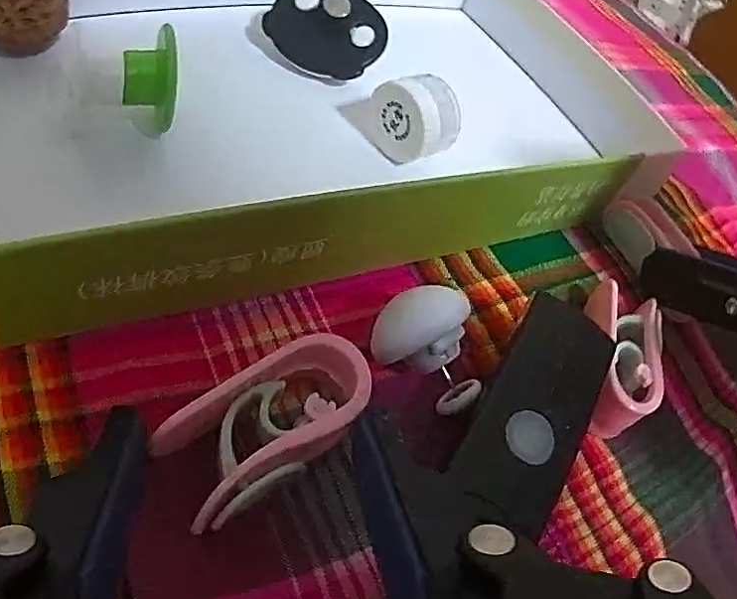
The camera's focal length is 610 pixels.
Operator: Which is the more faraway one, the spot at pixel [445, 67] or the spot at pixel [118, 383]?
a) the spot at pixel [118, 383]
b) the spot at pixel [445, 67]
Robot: b)
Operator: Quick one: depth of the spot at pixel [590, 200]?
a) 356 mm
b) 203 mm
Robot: b)
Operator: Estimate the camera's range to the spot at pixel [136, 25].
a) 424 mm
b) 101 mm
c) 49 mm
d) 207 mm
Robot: d)
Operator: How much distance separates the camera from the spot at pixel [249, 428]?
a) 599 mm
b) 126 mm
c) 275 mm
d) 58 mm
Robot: b)
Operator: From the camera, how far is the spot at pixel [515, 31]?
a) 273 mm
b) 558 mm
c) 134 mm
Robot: a)
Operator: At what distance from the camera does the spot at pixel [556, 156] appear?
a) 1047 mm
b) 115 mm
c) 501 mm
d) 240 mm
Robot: d)
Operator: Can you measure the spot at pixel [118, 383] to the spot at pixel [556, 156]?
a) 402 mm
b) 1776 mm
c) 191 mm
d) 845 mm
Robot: c)
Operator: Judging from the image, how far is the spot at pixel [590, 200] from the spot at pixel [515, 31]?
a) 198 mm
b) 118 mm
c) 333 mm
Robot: b)
